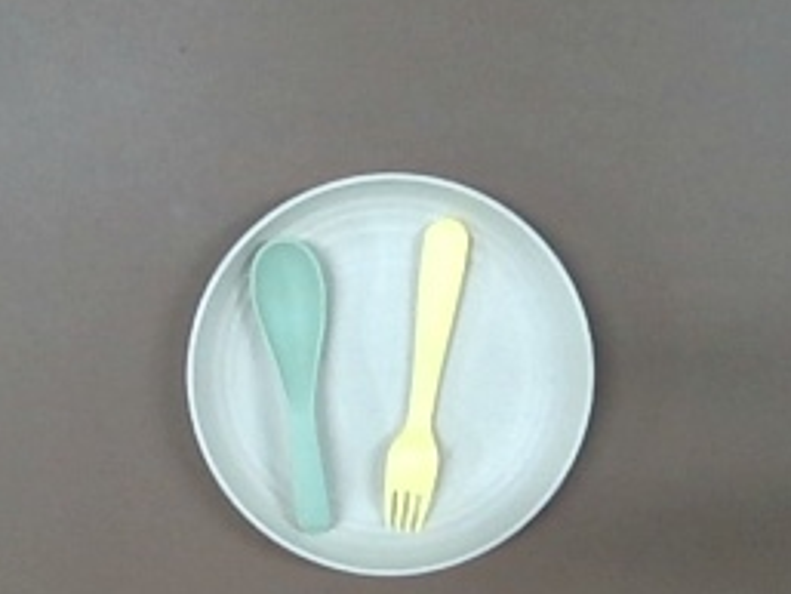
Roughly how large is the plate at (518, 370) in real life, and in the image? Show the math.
True size: about 20.1 cm
Edge pixels: (186, 375), (592, 375)
Apparent size = 592 - 186 = 406 px
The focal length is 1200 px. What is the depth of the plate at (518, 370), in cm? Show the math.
Distance = focal length * true size / apparent size = 1200 * 20.1 / 406 = 59.4 cm
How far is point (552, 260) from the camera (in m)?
0.576
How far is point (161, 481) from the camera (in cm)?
61.4
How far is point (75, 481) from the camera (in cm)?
61.5
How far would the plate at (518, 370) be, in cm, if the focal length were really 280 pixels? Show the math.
Distance = focal length * true size / apparent size = 280 * 20.1 / 406 = 13.9 cm
